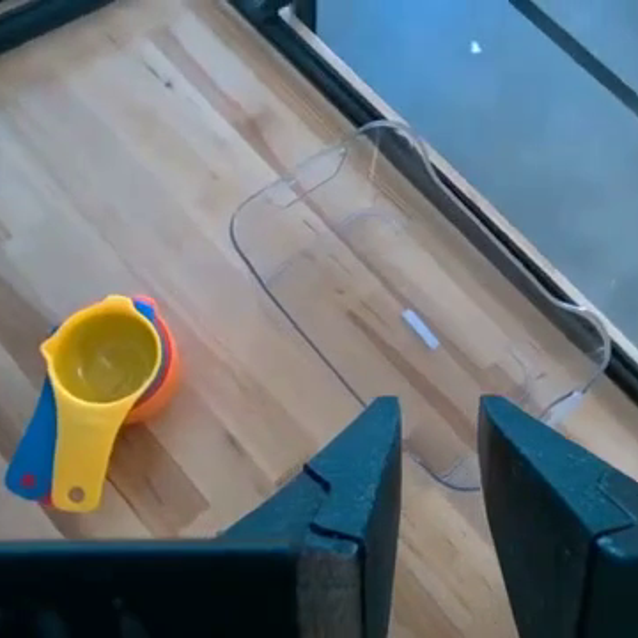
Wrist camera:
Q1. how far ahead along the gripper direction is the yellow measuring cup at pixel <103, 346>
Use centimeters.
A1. 28.6

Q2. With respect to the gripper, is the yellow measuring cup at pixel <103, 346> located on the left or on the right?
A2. left

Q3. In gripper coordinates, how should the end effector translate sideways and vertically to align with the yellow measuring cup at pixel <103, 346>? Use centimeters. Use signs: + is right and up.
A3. -22.0, -10.7

